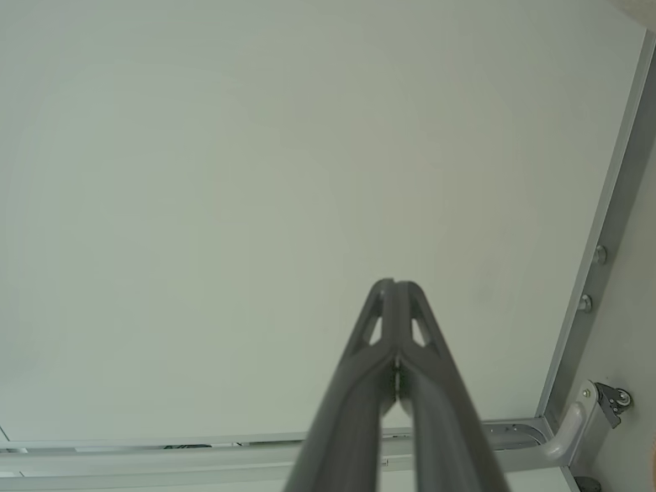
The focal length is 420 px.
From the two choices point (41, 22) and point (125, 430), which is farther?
point (125, 430)

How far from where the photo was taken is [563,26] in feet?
1.702

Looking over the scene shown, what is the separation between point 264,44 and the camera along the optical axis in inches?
21.93

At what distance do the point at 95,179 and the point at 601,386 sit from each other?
34.36 inches

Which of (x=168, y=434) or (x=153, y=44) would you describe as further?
(x=168, y=434)

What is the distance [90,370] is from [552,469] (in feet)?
2.930

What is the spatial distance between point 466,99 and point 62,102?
21.59 inches

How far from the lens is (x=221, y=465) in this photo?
0.823 metres

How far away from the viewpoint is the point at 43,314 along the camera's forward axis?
2.452 ft

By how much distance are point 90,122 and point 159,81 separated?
0.373 feet

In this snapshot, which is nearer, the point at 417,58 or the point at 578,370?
the point at 417,58

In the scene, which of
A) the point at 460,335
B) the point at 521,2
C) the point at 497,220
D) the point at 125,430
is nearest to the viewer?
the point at 521,2

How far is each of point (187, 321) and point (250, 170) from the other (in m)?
0.302

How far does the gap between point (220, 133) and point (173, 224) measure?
0.165 metres

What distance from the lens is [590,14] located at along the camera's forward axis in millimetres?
509

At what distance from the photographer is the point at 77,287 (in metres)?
0.722

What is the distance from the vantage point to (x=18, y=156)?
62.5 cm

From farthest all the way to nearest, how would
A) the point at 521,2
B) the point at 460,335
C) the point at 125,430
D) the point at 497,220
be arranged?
the point at 125,430, the point at 460,335, the point at 497,220, the point at 521,2

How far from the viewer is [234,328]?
758 millimetres

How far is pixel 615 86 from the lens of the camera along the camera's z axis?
0.546 metres

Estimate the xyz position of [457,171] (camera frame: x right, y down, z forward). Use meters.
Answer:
(0.201, -0.114, 0.619)

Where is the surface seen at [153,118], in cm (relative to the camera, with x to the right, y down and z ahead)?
(-23.6, -17.5, 60.0)

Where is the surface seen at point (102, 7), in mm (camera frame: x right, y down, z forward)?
(-277, -294, 543)
